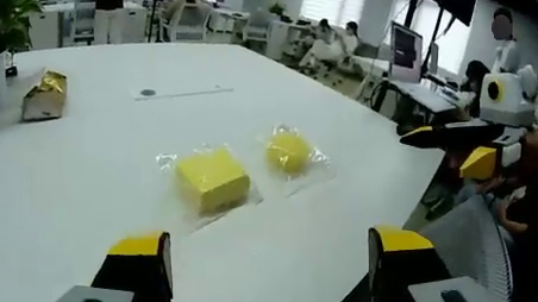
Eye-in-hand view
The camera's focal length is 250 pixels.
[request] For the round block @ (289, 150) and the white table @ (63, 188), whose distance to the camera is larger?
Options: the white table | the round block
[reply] the round block
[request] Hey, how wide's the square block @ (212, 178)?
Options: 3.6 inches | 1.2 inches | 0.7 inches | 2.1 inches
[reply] 3.6 inches
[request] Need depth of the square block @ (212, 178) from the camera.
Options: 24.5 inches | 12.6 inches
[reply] 12.6 inches
